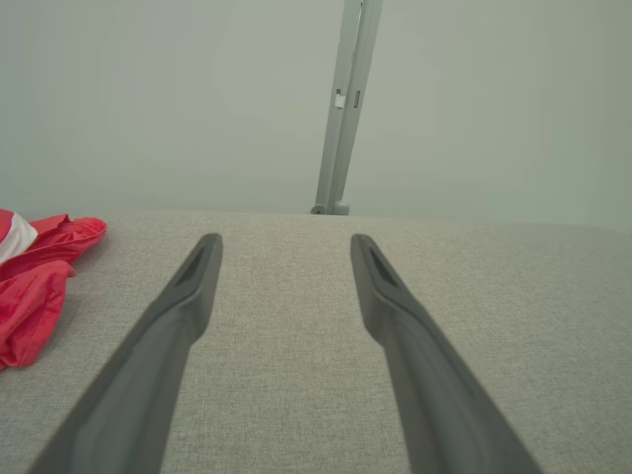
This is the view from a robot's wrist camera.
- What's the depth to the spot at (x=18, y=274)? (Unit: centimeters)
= 22.0
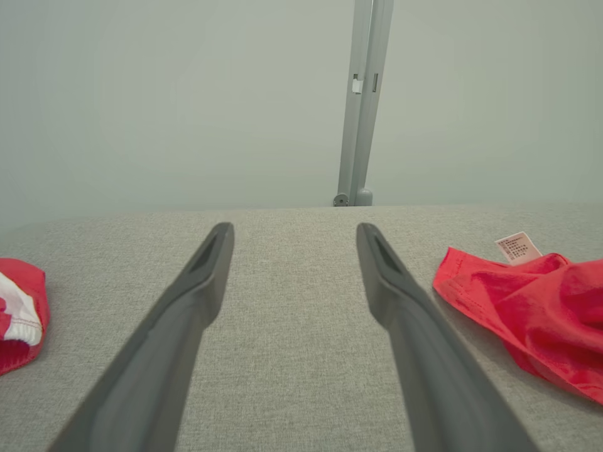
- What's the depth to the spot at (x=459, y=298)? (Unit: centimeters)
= 24.7
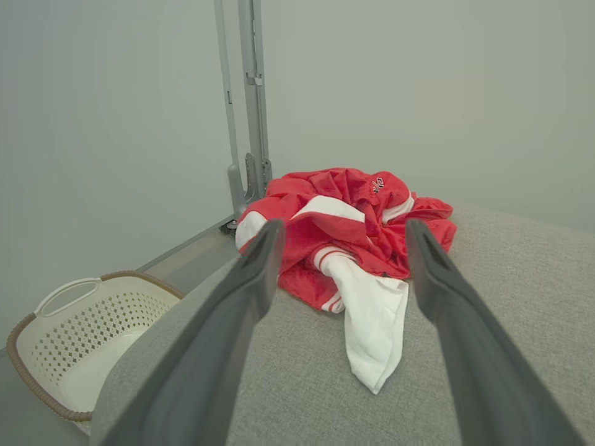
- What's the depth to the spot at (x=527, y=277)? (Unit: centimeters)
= 30.7
